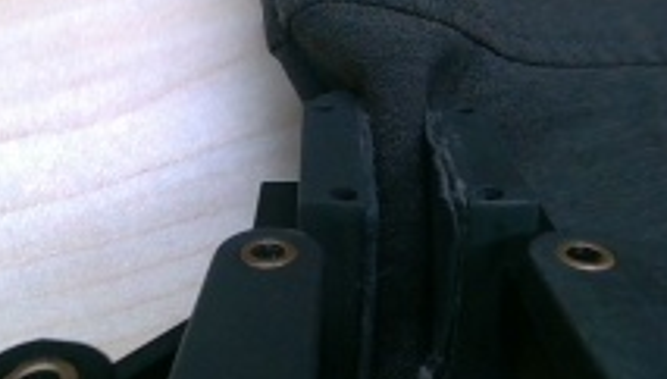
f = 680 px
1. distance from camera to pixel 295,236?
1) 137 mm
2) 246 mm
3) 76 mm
3) 76 mm
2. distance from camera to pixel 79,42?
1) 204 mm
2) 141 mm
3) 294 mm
2) 141 mm
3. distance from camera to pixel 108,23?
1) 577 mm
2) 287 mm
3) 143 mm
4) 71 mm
3) 143 mm
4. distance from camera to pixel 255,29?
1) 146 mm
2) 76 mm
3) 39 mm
1) 146 mm
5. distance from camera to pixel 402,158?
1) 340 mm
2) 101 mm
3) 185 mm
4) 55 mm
2) 101 mm
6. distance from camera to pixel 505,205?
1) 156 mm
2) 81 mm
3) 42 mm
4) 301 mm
2) 81 mm
